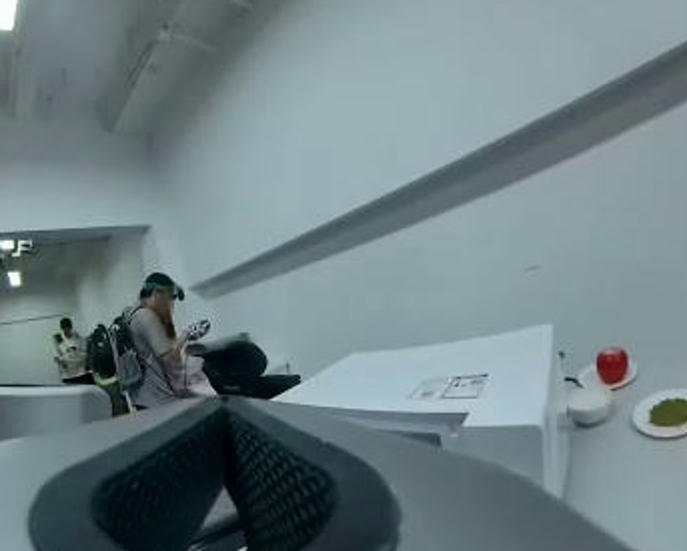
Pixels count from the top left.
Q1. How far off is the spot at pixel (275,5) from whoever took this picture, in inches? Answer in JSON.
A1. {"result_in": 56.7}

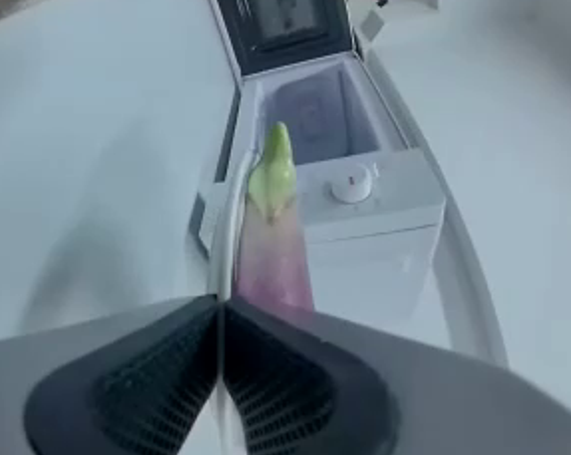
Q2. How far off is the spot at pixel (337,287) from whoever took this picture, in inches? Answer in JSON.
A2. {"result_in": 14.9}

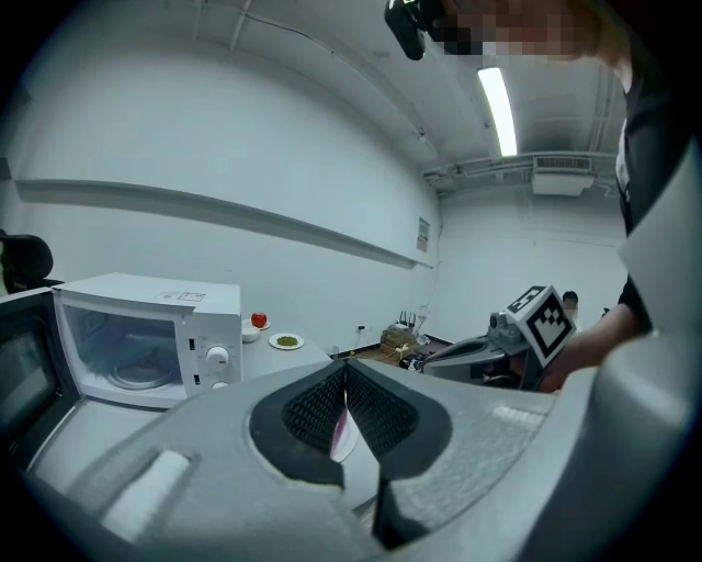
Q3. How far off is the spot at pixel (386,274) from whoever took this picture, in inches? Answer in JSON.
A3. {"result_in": 91.9}

